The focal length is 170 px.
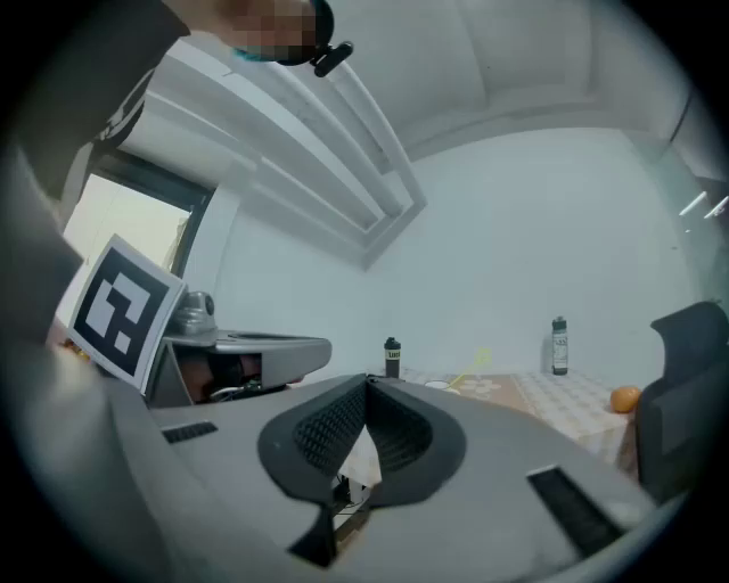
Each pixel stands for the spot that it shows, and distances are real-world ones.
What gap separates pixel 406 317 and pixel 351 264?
51.6 centimetres

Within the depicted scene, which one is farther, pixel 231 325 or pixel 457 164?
pixel 457 164

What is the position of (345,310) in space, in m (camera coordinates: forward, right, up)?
(1.079, -0.127, -0.135)

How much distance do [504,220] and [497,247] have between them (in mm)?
188

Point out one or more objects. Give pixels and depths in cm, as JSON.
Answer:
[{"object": "star", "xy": [483, 360], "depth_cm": 76.8}]

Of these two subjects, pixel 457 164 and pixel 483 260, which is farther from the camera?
pixel 457 164

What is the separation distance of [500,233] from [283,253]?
47.13 inches

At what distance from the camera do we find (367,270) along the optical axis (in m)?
1.307

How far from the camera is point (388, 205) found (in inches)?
45.45

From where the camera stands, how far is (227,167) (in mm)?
493

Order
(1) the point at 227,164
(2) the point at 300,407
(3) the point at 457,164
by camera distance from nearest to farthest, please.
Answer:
(2) the point at 300,407 → (1) the point at 227,164 → (3) the point at 457,164

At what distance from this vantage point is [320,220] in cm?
101.8

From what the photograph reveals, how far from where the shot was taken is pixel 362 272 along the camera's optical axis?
1.287m

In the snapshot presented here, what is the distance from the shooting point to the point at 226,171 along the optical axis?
1.611 feet

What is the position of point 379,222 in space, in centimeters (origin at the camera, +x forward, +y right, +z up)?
(133.3, 11.4, 53.6)

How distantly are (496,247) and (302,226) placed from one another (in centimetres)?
110.6

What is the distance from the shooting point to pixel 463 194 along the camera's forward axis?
989mm

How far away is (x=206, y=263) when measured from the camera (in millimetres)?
451
